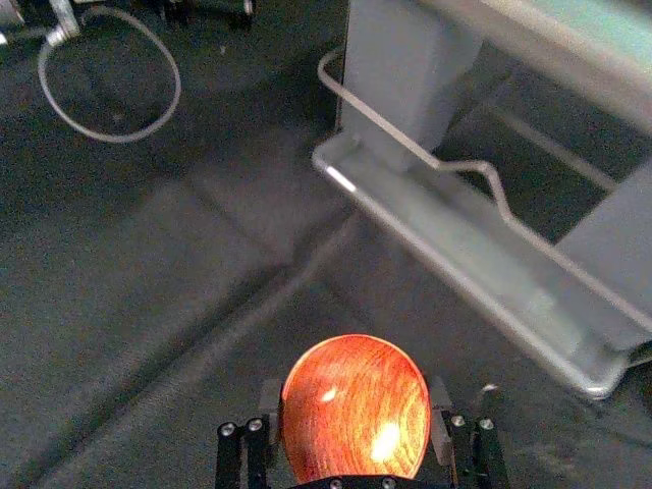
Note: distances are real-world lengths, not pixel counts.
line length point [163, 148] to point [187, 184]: 4.1 centimetres.
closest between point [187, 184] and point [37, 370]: Point [37, 370].
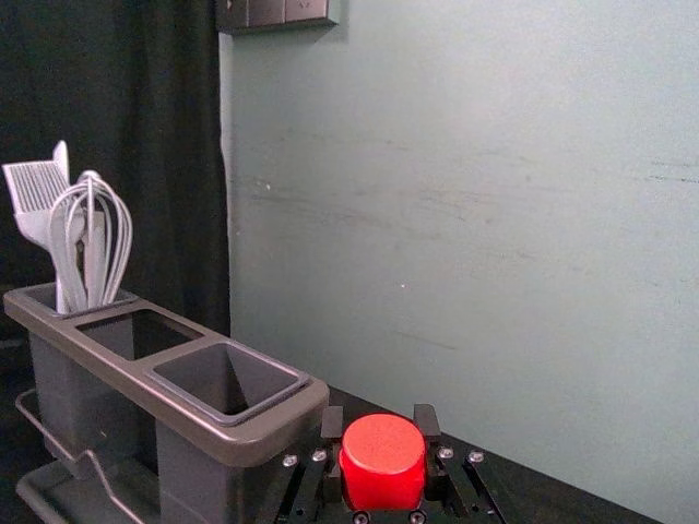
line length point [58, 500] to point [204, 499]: 20.0 centimetres.
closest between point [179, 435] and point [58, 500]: Point [179, 435].
